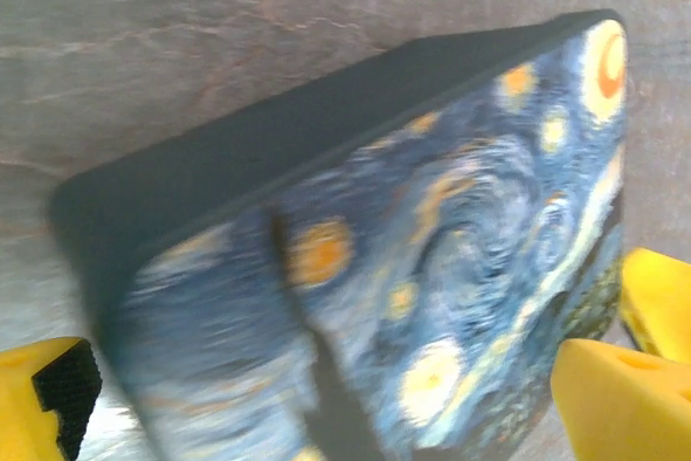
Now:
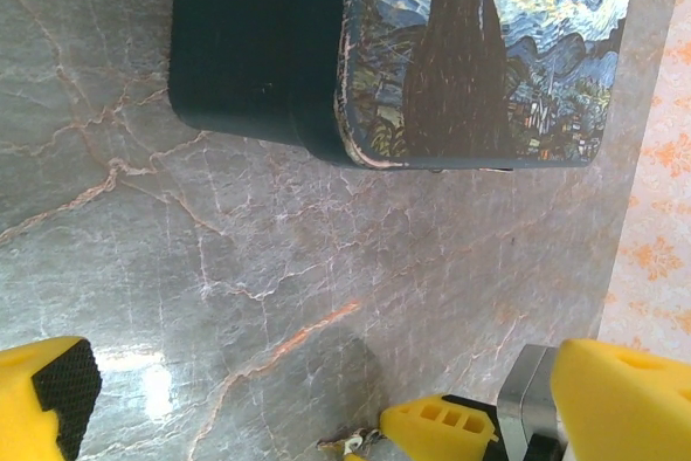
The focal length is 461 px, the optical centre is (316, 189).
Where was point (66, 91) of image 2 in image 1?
hidden
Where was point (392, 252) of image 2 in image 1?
hidden
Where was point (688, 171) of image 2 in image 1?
out of view
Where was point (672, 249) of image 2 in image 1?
out of view
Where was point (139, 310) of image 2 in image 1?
out of view
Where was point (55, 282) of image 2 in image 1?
out of view
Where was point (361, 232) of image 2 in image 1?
hidden
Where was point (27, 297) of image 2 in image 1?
out of view
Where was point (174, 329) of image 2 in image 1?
out of view
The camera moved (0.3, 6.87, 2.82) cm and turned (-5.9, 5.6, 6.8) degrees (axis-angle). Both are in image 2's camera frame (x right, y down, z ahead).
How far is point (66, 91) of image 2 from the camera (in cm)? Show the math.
Match in image 1: hidden, so can't triangulate
Estimated depth ≈ 12.0 cm
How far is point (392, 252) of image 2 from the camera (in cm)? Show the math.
Match in image 1: hidden, so can't triangulate
Estimated depth ≈ 23.6 cm
